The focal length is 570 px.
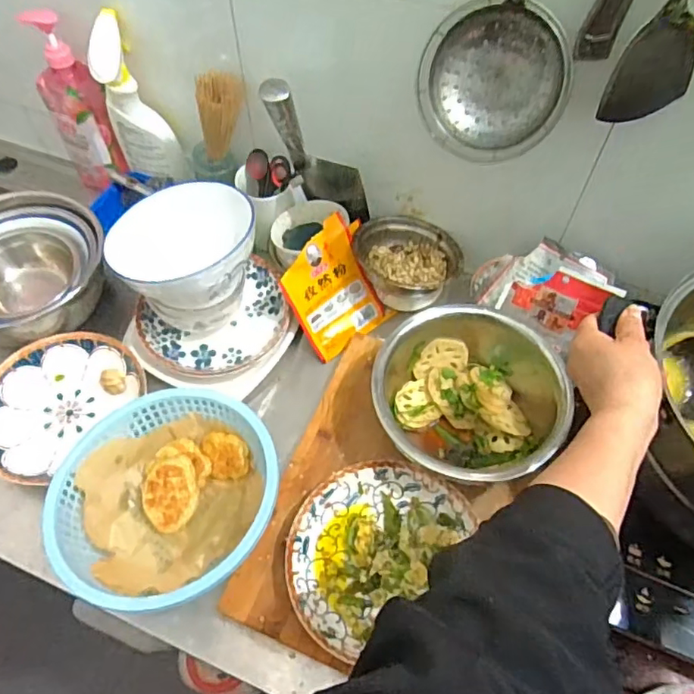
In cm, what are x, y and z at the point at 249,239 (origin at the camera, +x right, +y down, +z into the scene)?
(-11.2, -12.4, 65.3)

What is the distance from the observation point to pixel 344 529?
623mm

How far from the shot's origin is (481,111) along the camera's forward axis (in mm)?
536

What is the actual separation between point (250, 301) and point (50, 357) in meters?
0.272

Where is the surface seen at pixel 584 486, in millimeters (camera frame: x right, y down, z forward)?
(143, 84, 341)

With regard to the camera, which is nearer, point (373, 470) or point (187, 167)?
point (373, 470)

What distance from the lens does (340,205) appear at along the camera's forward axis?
2.645 ft

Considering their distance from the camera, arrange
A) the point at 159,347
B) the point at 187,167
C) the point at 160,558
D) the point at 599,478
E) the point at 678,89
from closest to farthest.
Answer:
the point at 599,478, the point at 678,89, the point at 160,558, the point at 159,347, the point at 187,167

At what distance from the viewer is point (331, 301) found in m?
0.767

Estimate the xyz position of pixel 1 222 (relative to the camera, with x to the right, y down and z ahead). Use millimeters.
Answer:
(-477, -172, 786)

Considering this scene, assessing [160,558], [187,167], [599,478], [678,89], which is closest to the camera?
[599,478]

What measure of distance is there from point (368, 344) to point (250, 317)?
0.551ft

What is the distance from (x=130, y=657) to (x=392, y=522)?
0.991 meters

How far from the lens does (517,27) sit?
0.497 meters

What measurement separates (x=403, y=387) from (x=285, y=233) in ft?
0.931

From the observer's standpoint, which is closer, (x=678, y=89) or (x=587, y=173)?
(x=678, y=89)

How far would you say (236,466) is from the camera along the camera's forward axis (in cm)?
66.0

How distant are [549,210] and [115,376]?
0.603 meters

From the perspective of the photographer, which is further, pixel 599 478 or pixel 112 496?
pixel 112 496

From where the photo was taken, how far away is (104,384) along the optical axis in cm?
73.2

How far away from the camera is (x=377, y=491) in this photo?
25.17 inches

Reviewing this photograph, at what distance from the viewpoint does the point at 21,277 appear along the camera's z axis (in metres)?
0.819

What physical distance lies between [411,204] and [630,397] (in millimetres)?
468
